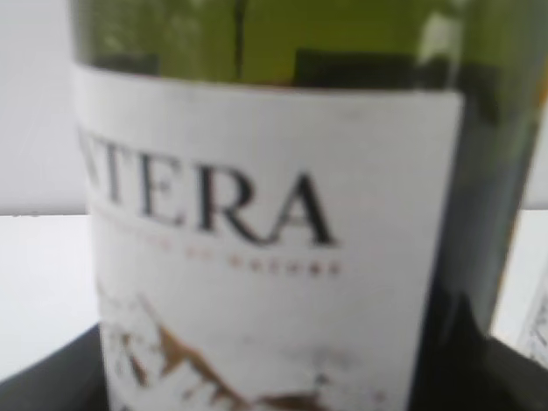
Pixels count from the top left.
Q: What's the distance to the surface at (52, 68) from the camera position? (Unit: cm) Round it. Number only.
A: 24
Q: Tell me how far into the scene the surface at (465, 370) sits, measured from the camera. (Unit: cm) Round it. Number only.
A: 8
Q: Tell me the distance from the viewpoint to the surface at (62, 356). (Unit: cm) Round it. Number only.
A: 8
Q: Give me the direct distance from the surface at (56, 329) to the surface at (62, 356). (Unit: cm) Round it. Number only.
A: 12
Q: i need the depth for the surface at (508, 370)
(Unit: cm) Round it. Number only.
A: 7
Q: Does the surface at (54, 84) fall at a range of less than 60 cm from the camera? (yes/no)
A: yes
